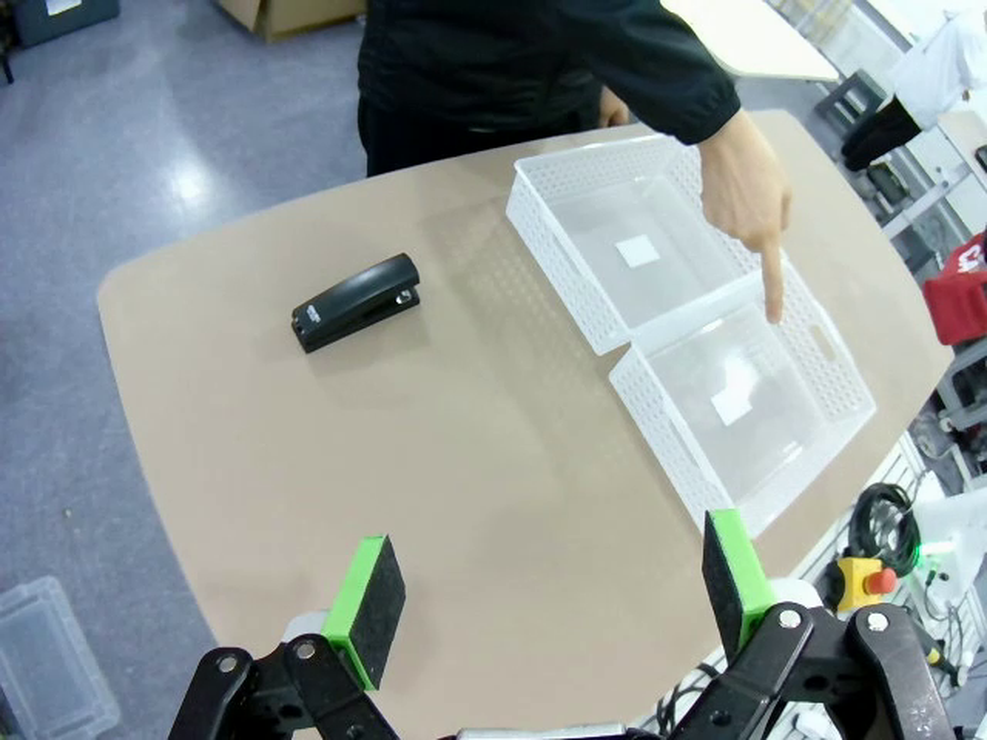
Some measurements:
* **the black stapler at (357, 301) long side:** 11.9 centimeters
